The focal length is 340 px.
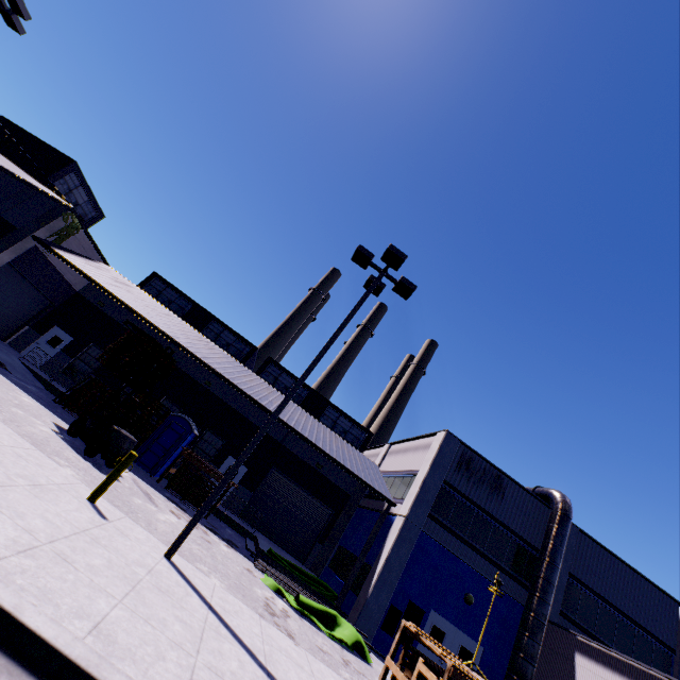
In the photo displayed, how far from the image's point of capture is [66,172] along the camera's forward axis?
822 inches

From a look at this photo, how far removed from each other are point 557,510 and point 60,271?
3193 centimetres

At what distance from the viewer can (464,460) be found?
728 inches

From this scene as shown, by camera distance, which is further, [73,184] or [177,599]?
[73,184]

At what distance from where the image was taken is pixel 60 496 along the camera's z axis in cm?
645

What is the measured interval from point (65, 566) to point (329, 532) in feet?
66.3

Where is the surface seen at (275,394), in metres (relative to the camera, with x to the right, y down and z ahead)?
(-4.31, 3.67, 22.81)

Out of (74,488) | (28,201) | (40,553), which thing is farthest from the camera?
(28,201)

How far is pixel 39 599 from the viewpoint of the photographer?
12.0 feet

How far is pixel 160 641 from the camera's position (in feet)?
14.6

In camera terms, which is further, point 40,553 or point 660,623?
point 660,623

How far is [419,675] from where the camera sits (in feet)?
32.0

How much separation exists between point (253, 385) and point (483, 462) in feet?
45.9

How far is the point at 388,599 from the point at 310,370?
1220cm

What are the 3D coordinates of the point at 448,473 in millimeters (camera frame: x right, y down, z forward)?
(5766, 7059, 18000)

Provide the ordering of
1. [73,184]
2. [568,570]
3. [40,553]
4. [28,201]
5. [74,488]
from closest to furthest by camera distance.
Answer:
1. [40,553]
2. [74,488]
3. [568,570]
4. [28,201]
5. [73,184]

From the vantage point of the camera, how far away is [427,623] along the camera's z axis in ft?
50.2

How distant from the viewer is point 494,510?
1791 cm

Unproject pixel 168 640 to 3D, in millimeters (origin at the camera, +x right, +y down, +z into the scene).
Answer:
(-2318, 4055, 4594)

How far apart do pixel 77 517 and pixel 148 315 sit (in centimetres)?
1497

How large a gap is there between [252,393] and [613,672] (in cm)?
1891

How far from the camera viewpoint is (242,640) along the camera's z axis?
20.2ft

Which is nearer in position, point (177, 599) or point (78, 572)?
point (78, 572)
